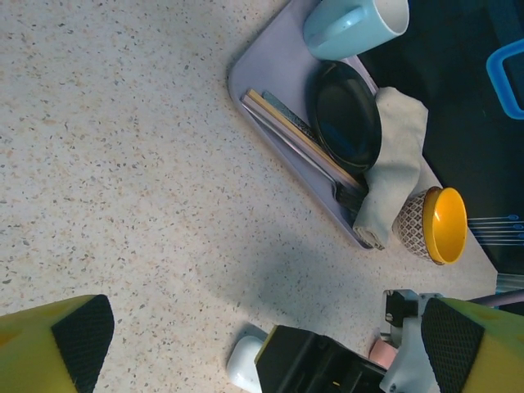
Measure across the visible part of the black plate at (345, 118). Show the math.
True span ≈ 15.0 cm
Edges: (328, 61), (360, 173)
Span in the image = √((360 − 328)² + (173 − 61)²) = 116 px
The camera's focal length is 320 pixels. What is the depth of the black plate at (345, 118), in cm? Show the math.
Distance from the camera = focal length × true span / span in the image = 320 × 15.0 / 116 = 41.4 cm
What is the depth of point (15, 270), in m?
0.207
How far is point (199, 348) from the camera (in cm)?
28.4
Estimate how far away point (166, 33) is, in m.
0.291
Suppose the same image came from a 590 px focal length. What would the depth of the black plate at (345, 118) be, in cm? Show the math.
Distance from the camera = focal length × true span / span in the image = 590 × 15.0 / 116 = 76.3 cm
